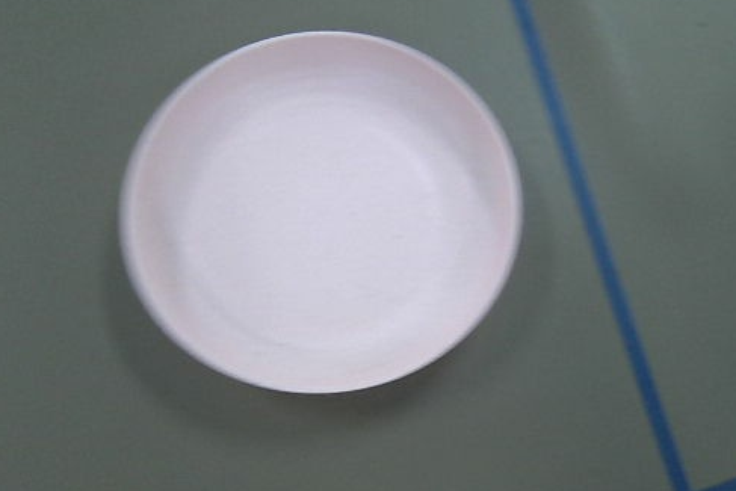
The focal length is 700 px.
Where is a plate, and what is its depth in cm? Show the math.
Location: (324, 213)
Edges: (121, 212), (520, 212)
Span in pixels = 520 − 121 = 399 px
Physical span ≈ 20.2 cm
Depth = focal length × physical span ÷ span in pixels = 700 × 20.2 ÷ 399 = 35.4 cm
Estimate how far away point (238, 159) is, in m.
0.376
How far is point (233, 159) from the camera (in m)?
0.376
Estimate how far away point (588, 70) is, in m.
0.431
